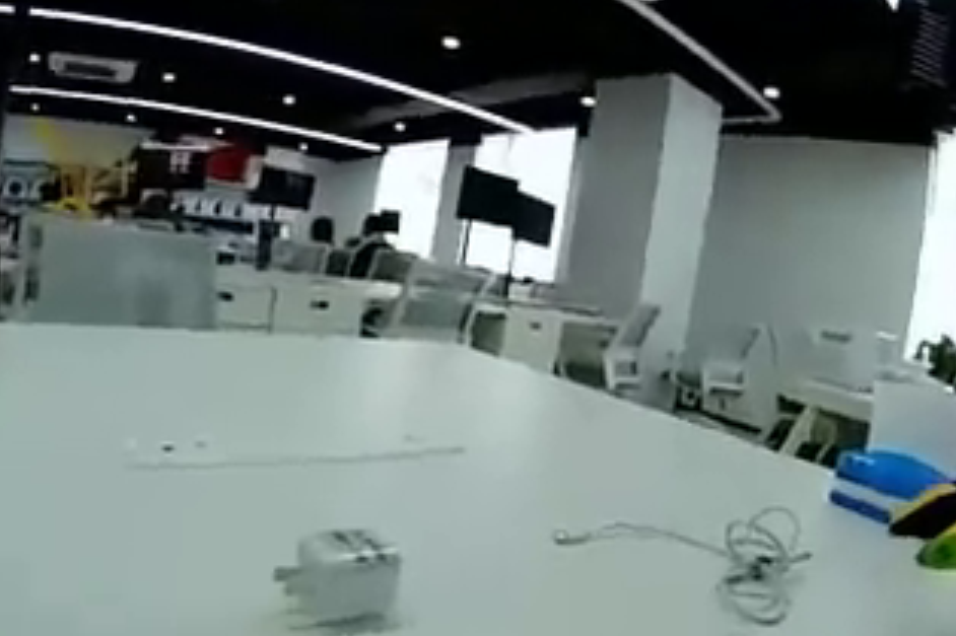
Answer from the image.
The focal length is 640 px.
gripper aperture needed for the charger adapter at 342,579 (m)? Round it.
0.06

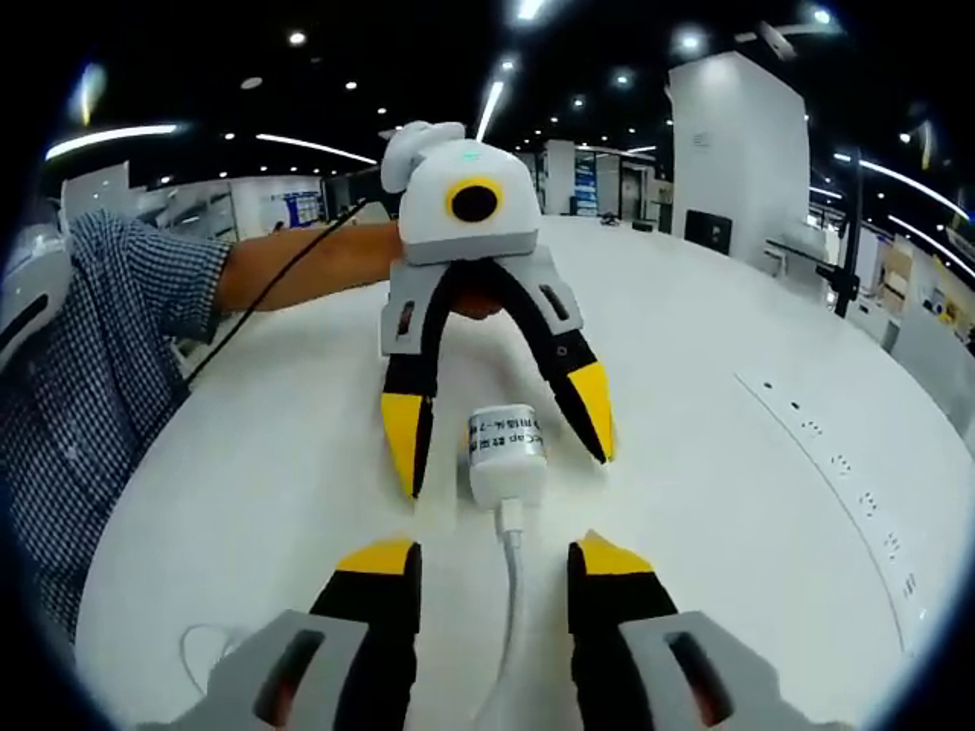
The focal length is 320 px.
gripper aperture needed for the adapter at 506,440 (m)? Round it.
0.03

